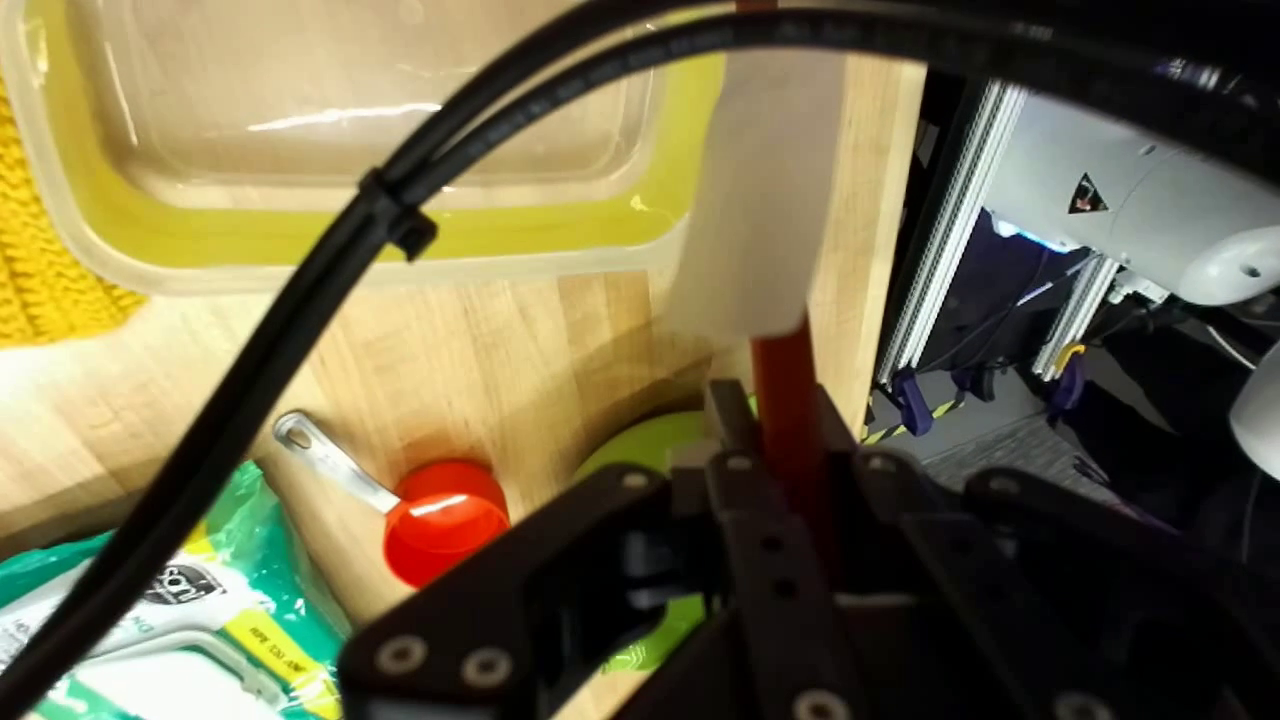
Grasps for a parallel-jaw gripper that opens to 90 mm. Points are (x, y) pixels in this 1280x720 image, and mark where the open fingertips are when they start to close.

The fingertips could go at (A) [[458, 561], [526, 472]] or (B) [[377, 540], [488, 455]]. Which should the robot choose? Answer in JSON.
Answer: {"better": "B", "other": "slips"}

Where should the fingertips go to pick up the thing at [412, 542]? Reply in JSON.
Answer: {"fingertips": [[373, 543], [451, 447]]}

